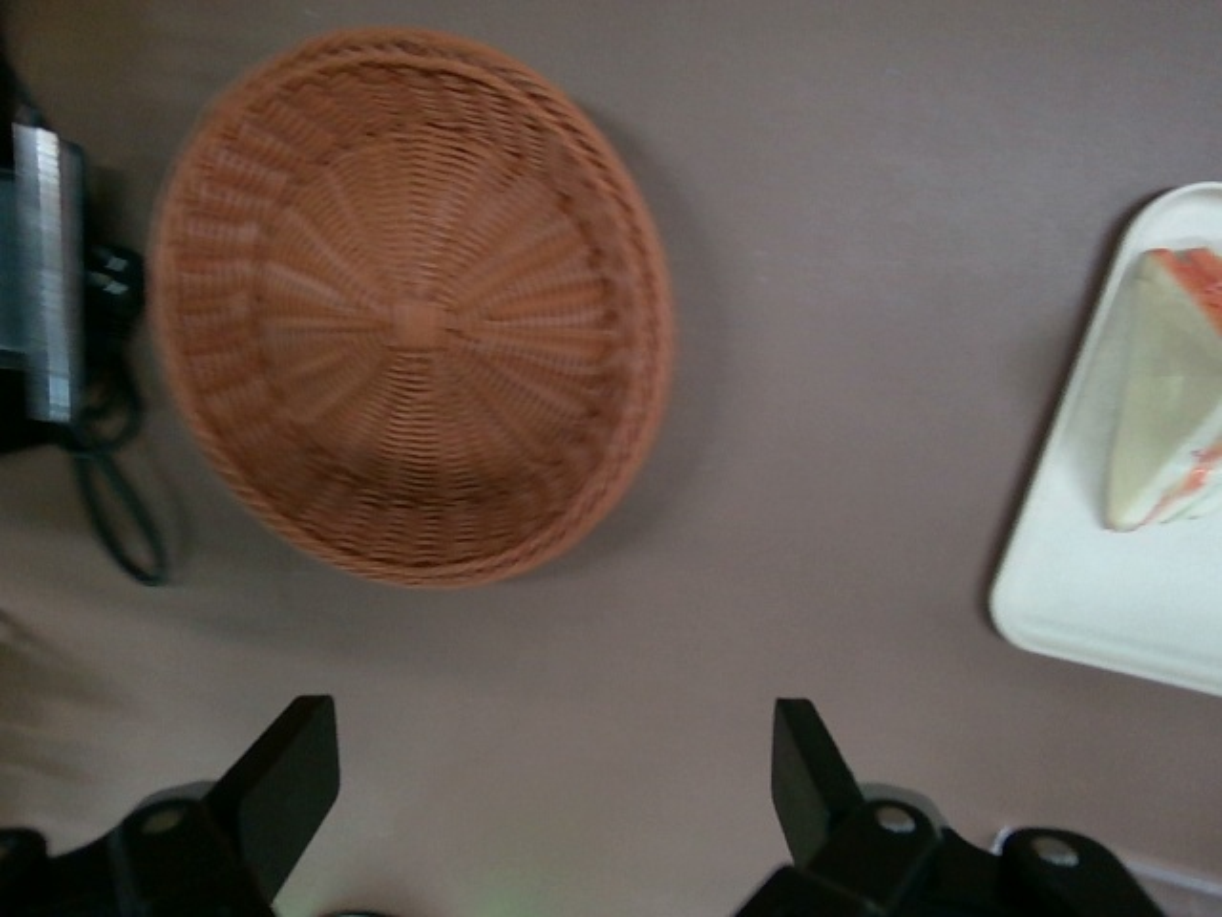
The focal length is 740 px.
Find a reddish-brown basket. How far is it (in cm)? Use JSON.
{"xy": [413, 295], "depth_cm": 42.7}
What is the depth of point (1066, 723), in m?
0.461
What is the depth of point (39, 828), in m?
0.606
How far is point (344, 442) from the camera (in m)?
0.462
